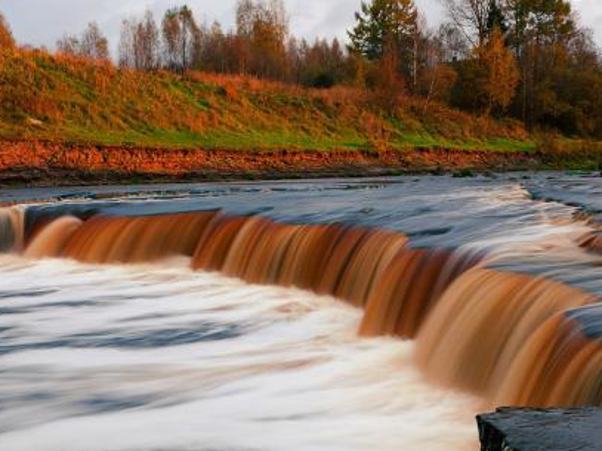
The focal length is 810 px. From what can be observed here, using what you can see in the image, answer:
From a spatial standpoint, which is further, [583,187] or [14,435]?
[583,187]

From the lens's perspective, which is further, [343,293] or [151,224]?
[151,224]

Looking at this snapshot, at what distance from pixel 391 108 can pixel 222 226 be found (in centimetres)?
3451

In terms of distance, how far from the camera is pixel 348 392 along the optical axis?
6.56 meters

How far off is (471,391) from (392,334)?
2123 mm

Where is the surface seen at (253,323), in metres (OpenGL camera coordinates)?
(-0.54, -1.12, -9.31)

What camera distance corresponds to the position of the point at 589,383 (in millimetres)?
4711

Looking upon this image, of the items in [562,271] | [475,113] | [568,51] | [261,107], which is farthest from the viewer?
[568,51]

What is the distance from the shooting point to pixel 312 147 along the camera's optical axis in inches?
1483

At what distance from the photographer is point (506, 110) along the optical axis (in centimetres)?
5182

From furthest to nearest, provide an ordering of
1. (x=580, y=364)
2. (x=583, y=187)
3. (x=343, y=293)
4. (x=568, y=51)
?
(x=568, y=51) → (x=583, y=187) → (x=343, y=293) → (x=580, y=364)

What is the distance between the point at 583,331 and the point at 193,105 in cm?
3600

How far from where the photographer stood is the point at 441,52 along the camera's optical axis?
65059 millimetres

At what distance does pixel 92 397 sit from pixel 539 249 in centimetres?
485

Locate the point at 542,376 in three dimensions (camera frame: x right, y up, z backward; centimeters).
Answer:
(155, -97, -523)

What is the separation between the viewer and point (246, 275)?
12171 millimetres

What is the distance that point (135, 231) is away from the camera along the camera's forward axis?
14.5 meters

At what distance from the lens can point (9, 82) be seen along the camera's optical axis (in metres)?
35.2

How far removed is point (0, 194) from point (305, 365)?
54.8ft

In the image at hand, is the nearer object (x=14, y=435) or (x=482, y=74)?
(x=14, y=435)

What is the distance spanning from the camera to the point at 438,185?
22539 millimetres

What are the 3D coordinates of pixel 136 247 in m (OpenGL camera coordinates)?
(-2.88, -0.39, -14.18)

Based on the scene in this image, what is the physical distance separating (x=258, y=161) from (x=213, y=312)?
25235mm
